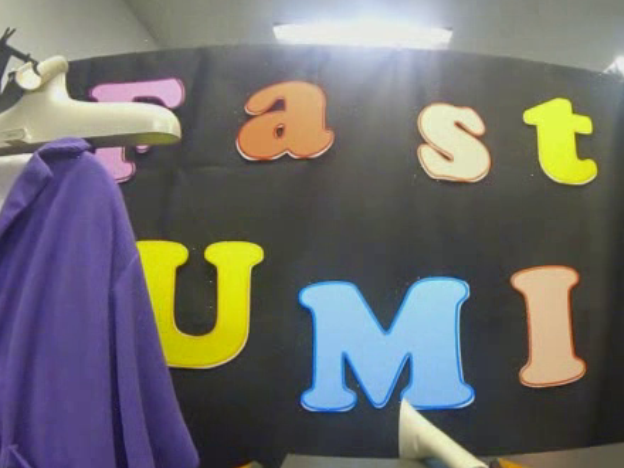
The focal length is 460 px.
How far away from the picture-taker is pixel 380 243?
0.95 m

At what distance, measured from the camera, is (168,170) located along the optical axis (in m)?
0.99

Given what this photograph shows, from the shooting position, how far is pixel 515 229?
3.173 ft

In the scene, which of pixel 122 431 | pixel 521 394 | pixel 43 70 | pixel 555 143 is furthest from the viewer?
pixel 555 143

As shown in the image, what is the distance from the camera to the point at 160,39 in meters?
3.02

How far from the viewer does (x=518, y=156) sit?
1021 millimetres

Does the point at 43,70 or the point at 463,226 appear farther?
the point at 463,226

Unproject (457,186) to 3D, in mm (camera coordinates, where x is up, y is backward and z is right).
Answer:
(126, -996, 320)

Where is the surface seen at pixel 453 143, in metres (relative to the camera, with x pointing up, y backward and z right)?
(0.246, -1.031, 0.322)

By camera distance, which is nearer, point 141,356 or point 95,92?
point 141,356

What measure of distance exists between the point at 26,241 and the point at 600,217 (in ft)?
3.71

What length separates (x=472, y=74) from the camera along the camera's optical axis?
1.09 metres

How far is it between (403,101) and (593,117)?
520 millimetres

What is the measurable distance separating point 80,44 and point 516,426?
270.2 cm

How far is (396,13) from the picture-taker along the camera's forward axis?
260.7cm

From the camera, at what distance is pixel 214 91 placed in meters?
1.05

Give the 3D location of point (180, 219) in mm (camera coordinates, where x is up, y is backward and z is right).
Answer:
(39, -960, -279)

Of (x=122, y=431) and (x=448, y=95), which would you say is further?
(x=448, y=95)

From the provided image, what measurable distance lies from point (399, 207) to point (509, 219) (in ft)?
0.84

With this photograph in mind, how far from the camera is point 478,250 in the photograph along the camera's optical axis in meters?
0.95

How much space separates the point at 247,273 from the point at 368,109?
1.678 feet

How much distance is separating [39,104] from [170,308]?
0.55 metres

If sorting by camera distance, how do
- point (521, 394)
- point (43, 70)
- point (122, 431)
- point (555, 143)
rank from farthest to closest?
point (555, 143)
point (521, 394)
point (43, 70)
point (122, 431)
